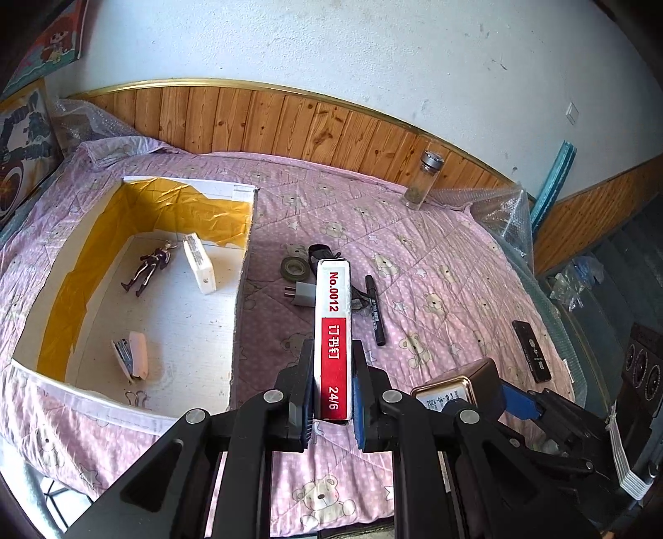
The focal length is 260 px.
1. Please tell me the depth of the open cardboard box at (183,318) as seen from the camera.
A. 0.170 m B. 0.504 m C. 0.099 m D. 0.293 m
D. 0.293 m
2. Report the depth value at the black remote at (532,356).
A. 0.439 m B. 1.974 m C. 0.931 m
A. 0.439 m
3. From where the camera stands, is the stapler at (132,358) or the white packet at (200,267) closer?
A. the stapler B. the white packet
A. the stapler
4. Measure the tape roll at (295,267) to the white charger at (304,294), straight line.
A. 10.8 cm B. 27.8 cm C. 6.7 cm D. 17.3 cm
C. 6.7 cm
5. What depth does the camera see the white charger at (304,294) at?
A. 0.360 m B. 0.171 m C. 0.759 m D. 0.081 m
A. 0.360 m
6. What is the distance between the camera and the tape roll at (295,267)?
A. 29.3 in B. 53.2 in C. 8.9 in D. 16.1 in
D. 16.1 in
